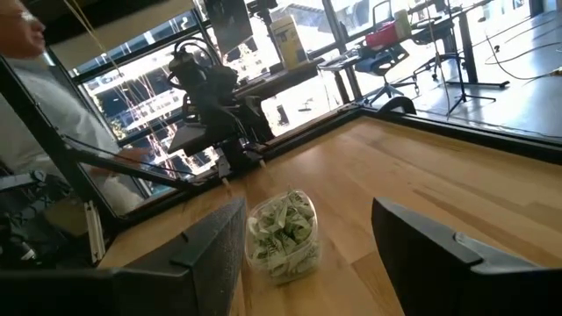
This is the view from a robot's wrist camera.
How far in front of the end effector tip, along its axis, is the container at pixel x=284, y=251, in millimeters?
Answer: 186
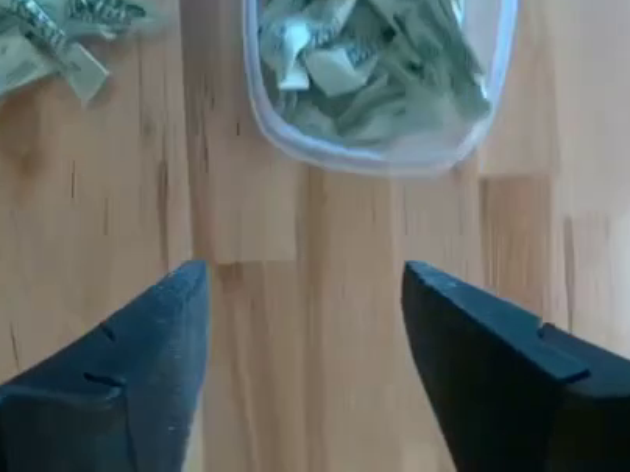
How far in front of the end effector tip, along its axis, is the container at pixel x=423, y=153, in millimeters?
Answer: 81
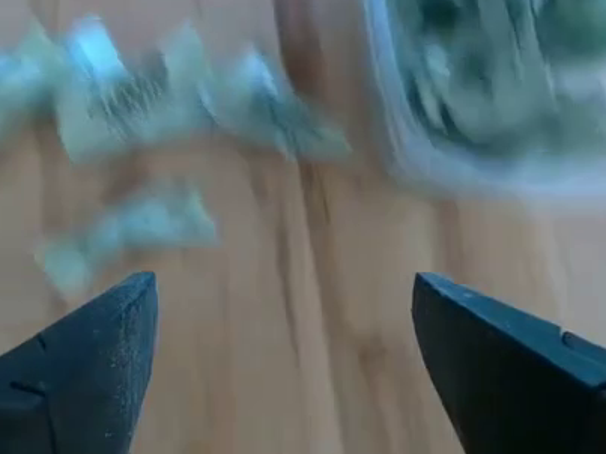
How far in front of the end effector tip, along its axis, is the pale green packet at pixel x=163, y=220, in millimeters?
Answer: 67
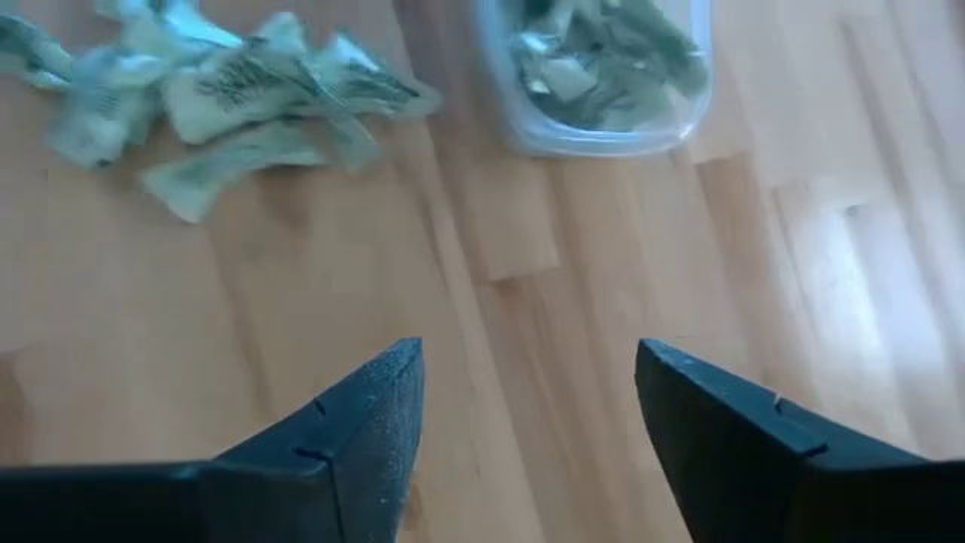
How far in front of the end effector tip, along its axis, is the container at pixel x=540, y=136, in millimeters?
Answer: 98
